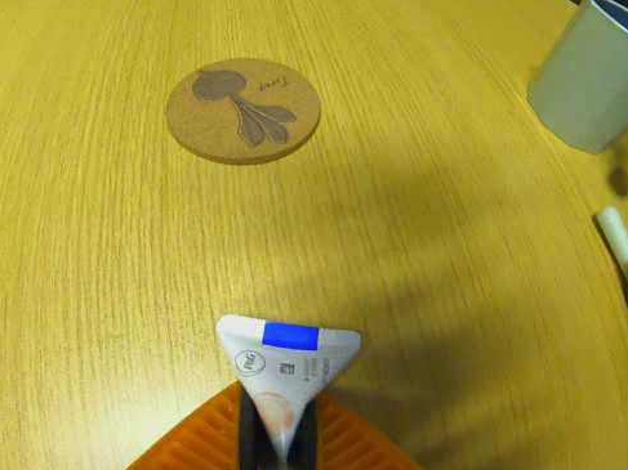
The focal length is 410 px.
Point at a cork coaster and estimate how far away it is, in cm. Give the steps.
Position in the image: (243, 107)
Endpoints: (166, 110), (319, 110)
Size in the image = 319 - 166 = 153 px
True size ≈ 8.2 cm
Distance = focal length * true size / size in the image = 410 * 8.2 / 153 = 22.0 cm
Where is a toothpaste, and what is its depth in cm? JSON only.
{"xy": [289, 358], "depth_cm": 13.0}
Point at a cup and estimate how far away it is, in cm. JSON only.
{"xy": [615, 62], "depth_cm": 15.0}
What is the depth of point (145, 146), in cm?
19.9
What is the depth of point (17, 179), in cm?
18.4
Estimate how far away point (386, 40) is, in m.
0.254
